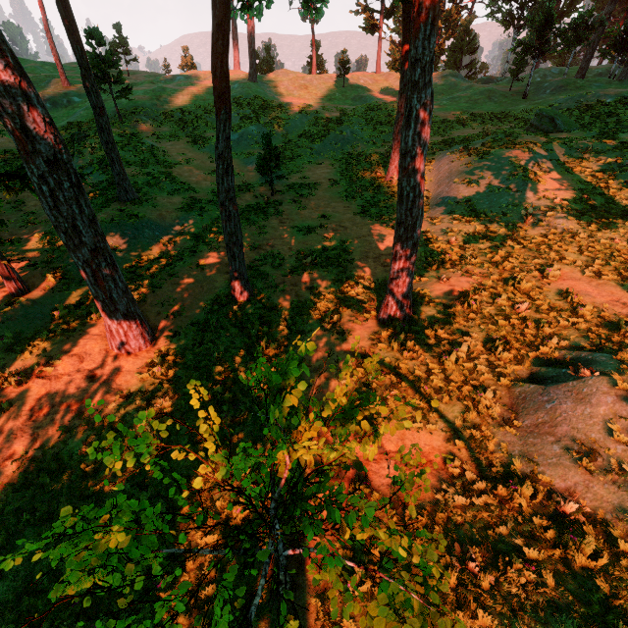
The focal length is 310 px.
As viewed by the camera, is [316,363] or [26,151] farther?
[316,363]

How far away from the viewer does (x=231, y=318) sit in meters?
11.3

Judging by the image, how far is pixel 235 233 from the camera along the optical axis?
1059 cm

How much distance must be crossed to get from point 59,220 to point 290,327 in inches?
269

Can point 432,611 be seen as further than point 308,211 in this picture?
No

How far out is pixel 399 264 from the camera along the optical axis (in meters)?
9.48

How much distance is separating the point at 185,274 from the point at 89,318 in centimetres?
381

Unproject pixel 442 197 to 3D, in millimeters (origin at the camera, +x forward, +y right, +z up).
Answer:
(17234, 7028, 6382)

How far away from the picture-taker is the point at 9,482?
23.3ft

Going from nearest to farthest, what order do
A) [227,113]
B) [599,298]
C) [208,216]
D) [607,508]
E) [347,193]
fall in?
[607,508], [227,113], [599,298], [208,216], [347,193]

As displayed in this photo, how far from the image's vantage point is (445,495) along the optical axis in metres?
6.48

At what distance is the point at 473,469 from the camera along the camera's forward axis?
22.9ft

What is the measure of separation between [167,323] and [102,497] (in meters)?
5.69

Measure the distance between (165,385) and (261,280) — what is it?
5.85 metres

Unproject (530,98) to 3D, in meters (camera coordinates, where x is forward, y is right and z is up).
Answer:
(31.28, 21.55, 21.46)

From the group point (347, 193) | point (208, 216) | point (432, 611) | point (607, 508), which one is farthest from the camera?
point (347, 193)

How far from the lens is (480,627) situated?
15.4ft

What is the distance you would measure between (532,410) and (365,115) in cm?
3093

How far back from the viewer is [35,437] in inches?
312

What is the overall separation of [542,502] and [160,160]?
1075 inches

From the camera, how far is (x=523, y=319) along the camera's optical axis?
980cm

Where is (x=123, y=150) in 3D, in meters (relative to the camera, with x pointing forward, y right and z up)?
(22.17, -13.48, 11.54)
